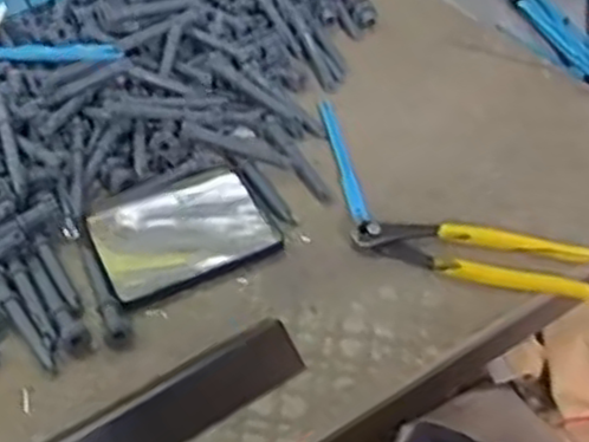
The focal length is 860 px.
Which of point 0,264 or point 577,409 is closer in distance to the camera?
point 0,264

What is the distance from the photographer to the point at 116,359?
55.8cm

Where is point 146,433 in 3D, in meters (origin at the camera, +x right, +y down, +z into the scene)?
(-0.089, 0.127, 0.510)

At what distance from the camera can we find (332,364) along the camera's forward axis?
55.5 centimetres

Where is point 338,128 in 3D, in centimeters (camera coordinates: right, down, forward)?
(3.7, -7.7, 71.3)

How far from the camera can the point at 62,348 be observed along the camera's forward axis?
561 millimetres

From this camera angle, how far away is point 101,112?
66.4 cm

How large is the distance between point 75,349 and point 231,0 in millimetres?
374

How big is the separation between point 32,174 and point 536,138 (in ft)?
1.29

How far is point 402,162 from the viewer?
0.69 meters

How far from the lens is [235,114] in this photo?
0.70 metres

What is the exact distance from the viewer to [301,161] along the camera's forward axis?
678 millimetres

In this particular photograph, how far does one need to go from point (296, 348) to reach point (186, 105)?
23.3 cm

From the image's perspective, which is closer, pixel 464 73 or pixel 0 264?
pixel 0 264

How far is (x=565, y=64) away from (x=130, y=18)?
1.242 ft

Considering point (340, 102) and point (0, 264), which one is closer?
point (0, 264)

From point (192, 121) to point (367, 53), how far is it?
0.19m

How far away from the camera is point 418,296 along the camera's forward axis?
59.3 centimetres

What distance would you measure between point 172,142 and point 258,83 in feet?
0.34

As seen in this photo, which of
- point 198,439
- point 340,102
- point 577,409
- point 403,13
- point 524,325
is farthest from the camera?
point 577,409

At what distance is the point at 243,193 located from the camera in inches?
25.87

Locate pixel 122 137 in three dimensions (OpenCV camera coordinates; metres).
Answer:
(-0.136, -0.066, 0.671)

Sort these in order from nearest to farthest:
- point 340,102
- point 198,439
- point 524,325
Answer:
1. point 198,439
2. point 524,325
3. point 340,102
